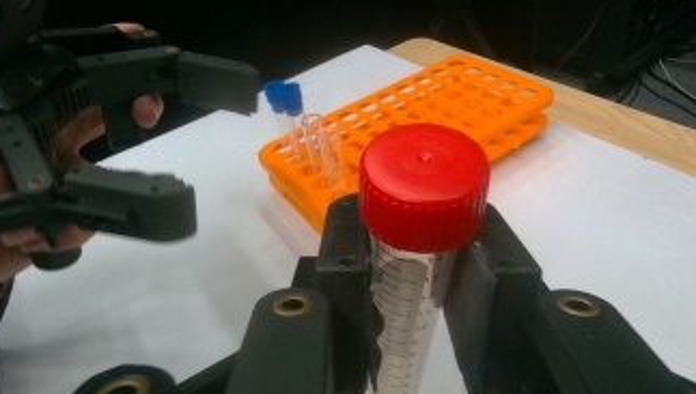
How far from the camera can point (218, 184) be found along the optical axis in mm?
460

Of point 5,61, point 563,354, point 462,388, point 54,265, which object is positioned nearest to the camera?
point 563,354

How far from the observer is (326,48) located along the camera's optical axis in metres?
1.272

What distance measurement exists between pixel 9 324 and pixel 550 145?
1.553ft

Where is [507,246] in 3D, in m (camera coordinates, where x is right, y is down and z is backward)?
(0.027, 0.008, -0.078)

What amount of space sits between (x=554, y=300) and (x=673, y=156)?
437 mm

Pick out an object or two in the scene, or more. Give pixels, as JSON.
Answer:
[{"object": "clear red-capped tube", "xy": [412, 306]}]

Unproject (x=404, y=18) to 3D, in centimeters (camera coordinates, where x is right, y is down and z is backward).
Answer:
(17.8, -56.3, -148.4)

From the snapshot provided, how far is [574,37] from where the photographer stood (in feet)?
4.721

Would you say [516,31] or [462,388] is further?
[516,31]

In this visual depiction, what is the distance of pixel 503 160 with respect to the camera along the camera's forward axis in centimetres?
41.8

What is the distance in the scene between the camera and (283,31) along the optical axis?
3.763 feet

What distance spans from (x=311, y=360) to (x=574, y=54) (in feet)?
5.435

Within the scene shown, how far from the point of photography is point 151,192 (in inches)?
6.03

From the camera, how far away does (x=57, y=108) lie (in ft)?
0.624

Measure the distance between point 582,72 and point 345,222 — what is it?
65.69 inches

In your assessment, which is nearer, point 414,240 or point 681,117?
point 414,240

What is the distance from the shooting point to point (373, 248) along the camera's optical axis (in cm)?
8.4
